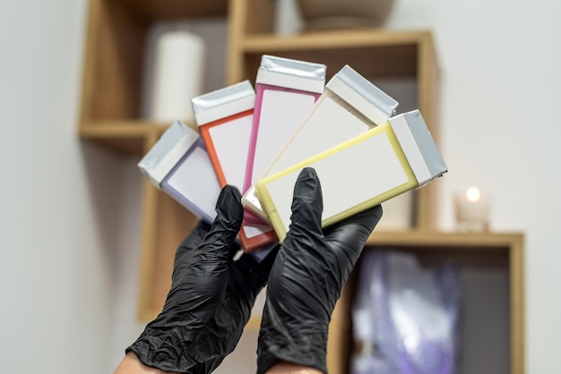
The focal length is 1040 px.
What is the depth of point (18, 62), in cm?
135.8
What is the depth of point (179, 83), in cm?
148.2
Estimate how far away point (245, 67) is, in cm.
144.7
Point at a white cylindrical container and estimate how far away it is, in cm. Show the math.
Position in the image: (176, 76)
Opposite edges: (168, 123), (184, 31)
Size in pixels = √((184 - 168)² + (123 - 31)²) = 93 px
Physical size ≈ 13.4 cm
Distance from the camera = focal length × physical size / size in pixels = 1040 × 13.4 / 93 = 149.8 cm
